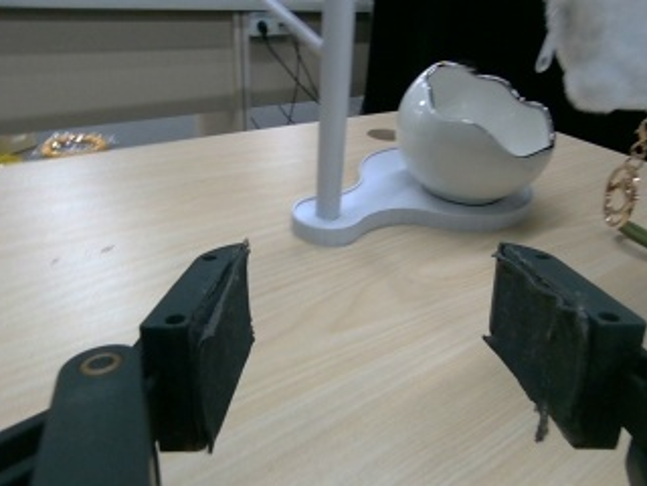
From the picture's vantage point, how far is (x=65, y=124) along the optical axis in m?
1.443

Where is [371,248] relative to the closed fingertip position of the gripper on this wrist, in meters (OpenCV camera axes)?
(0.024, -0.004, 0.225)

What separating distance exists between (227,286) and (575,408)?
65mm

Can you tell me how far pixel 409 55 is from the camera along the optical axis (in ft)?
4.695

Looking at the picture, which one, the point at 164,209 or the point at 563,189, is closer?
the point at 164,209

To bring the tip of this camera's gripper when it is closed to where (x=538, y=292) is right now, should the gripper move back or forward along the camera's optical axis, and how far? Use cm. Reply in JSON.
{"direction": "back", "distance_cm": 3.2}

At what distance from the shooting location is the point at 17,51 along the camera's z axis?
1.281m

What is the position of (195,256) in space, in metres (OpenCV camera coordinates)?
(-0.092, 0.010, 0.318)

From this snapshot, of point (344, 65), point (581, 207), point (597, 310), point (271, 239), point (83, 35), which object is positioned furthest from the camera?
point (83, 35)

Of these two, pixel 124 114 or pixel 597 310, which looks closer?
pixel 597 310

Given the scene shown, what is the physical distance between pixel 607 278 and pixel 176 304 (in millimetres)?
341

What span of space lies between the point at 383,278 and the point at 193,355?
0.246 meters

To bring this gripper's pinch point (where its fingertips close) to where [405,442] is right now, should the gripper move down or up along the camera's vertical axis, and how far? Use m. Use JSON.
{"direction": "down", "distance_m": 0.084}

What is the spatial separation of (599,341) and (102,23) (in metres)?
1.629

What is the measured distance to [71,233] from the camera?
0.336 metres

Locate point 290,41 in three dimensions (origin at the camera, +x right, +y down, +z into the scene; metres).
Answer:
(-0.127, -0.776, 1.694)

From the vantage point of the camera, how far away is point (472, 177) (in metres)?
0.346

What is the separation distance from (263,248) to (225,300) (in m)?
0.250

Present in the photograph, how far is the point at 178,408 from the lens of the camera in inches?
2.81

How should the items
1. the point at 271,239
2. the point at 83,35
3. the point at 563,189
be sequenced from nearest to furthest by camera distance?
the point at 271,239, the point at 563,189, the point at 83,35

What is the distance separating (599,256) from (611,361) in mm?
332

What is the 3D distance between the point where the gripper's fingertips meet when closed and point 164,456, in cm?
13.9

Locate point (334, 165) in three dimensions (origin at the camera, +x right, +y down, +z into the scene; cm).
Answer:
(0.9, -5.8, 32.6)

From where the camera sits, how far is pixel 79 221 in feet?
1.155

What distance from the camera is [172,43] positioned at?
1.495 m

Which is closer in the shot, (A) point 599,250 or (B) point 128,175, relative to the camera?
(A) point 599,250

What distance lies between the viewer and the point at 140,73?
1.489 meters
